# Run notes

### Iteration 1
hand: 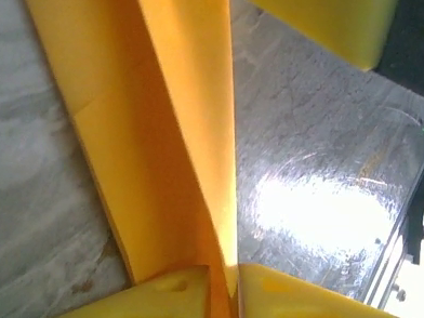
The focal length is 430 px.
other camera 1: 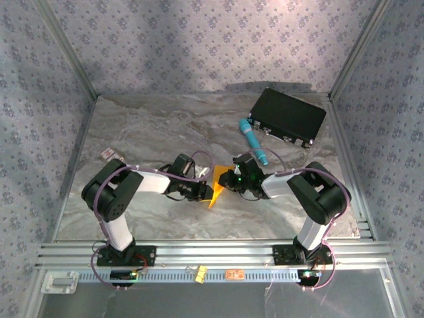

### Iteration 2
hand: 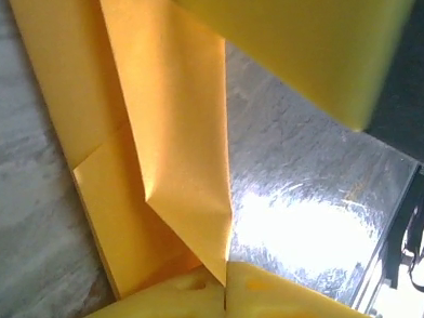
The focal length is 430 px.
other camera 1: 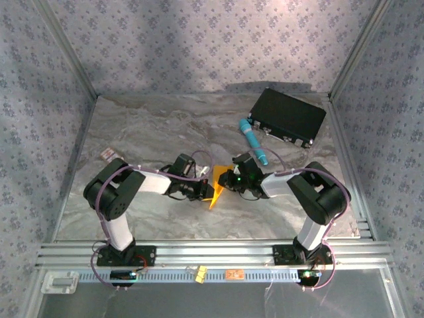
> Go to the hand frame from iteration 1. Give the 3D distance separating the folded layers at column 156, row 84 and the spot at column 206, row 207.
2.8 cm
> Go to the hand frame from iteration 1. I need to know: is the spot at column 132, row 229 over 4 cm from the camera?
yes
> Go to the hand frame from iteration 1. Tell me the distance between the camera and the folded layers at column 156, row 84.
7.5 cm
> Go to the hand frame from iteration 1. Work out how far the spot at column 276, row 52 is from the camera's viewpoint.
11.5 cm
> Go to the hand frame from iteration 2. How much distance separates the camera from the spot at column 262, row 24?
5.8 cm
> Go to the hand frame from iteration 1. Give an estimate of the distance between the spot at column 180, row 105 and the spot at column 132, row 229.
2.5 cm
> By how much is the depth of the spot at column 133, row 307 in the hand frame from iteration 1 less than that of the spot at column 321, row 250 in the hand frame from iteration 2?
11.8 cm
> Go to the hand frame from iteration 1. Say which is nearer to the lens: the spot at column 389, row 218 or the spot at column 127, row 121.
the spot at column 127, row 121
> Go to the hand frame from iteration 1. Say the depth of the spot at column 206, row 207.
8.9 cm
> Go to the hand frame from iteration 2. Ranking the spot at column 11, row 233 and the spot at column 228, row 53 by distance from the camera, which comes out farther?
the spot at column 228, row 53
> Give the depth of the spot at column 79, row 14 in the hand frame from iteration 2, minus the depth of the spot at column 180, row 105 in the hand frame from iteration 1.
-2.1 cm
